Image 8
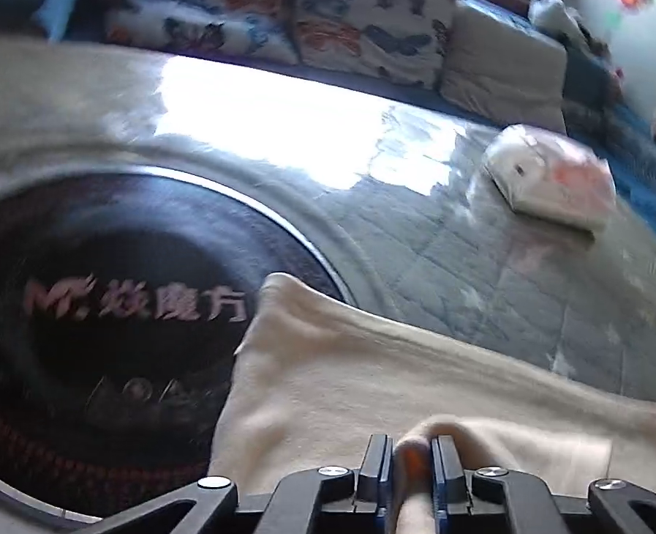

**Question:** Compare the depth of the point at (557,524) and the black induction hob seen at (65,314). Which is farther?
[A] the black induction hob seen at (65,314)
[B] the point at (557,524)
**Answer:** A

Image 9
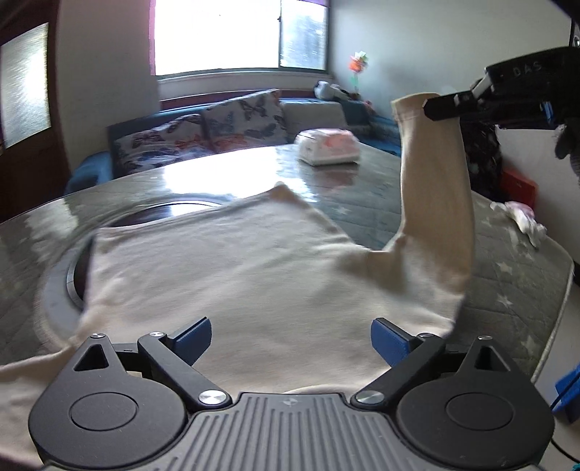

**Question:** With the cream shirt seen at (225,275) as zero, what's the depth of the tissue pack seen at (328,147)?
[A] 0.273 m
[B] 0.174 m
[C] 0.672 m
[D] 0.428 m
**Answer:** A

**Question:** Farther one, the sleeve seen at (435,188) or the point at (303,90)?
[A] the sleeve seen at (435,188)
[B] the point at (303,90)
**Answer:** B

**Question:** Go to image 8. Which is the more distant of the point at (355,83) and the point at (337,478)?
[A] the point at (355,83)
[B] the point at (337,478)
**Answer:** A

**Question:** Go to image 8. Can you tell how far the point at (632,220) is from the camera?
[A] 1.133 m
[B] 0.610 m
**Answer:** B

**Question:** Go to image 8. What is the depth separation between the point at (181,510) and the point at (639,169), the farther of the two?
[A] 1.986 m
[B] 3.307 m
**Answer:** A

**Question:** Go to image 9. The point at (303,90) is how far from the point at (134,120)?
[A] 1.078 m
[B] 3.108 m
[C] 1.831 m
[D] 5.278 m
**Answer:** C

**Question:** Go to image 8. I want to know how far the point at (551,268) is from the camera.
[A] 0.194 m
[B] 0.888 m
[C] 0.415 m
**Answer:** C

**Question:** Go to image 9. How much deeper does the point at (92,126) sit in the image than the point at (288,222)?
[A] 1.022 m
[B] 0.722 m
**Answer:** A

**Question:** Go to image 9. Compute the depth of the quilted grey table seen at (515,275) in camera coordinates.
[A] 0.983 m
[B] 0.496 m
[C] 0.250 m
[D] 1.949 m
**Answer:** C

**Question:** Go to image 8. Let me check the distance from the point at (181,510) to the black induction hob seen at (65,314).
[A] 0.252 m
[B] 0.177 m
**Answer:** B

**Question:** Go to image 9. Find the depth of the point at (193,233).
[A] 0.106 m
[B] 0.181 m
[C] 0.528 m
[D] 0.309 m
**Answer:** D

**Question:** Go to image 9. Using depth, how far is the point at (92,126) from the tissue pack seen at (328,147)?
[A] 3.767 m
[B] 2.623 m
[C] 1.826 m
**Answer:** C

